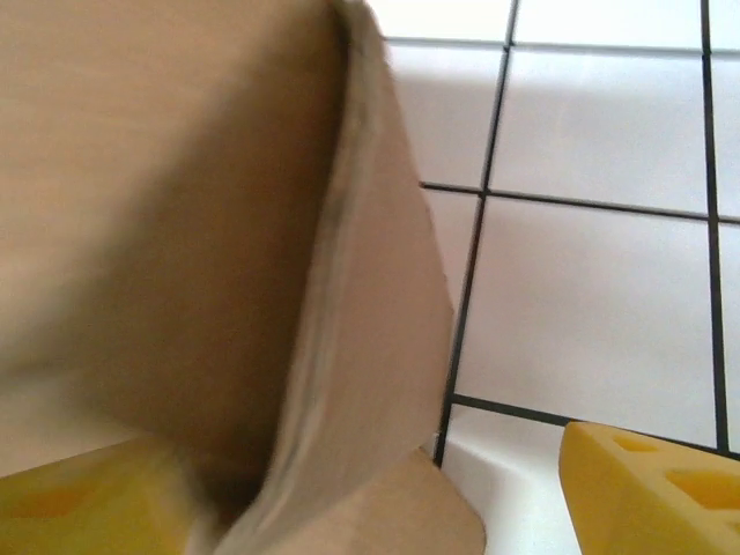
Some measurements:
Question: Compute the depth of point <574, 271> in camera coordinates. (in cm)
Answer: Point <574, 271> sits about 20.0 cm away.

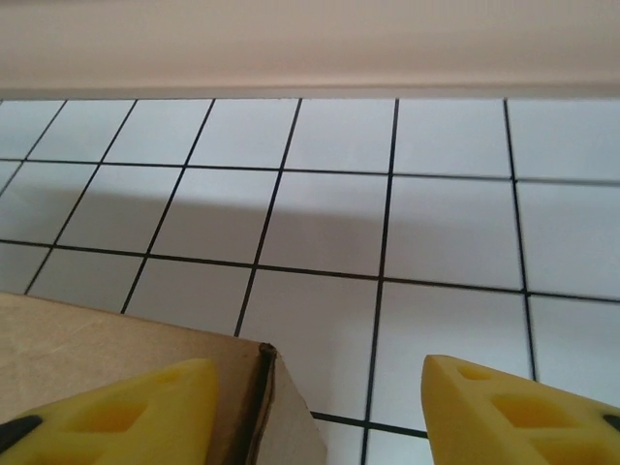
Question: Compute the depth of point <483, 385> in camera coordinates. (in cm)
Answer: Point <483, 385> sits about 7.3 cm away.

